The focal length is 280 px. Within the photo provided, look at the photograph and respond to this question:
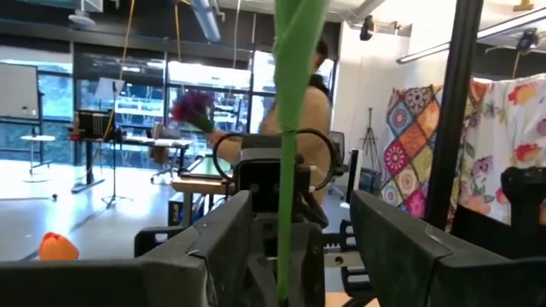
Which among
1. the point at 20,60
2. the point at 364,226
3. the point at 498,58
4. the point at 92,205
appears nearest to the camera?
the point at 364,226

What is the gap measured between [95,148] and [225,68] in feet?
7.797

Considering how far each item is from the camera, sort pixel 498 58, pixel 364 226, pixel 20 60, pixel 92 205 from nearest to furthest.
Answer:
pixel 364 226
pixel 92 205
pixel 20 60
pixel 498 58

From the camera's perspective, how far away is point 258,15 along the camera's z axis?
472.2 cm

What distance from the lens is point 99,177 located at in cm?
429.3

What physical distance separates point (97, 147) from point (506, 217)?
487.7cm

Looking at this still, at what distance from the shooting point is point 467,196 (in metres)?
2.366

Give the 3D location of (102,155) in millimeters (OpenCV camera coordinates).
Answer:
(-2728, -9, 4322)

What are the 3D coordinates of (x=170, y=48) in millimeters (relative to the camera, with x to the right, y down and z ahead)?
(-1746, -1786, 4540)

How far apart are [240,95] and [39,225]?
3173 mm

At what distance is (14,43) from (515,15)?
6483mm

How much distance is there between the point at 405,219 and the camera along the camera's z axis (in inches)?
3.07

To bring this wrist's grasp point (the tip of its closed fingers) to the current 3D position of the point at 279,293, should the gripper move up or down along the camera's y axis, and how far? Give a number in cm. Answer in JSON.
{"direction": "down", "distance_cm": 4.7}

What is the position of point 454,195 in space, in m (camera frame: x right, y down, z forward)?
(1.603, 0.355, 2.462)

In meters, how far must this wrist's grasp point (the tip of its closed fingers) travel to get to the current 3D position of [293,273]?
0.056

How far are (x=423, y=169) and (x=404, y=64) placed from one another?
2.408 metres

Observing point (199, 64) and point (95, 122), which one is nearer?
point (95, 122)

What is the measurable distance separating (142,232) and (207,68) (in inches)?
189.56

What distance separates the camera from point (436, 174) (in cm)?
55.7

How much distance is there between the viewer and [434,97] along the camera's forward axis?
279.8 cm

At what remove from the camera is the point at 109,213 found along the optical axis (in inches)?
124.18

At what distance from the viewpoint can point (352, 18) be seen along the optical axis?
4.716 meters

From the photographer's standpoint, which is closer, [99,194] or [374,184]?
[99,194]

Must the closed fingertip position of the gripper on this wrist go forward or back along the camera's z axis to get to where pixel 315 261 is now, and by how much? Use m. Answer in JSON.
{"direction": "forward", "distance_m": 0.049}

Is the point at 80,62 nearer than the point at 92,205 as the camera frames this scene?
No

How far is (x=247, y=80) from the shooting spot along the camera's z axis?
15.610 feet

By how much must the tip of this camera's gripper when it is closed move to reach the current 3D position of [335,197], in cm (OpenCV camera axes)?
(100.7, 68.1, 459.0)
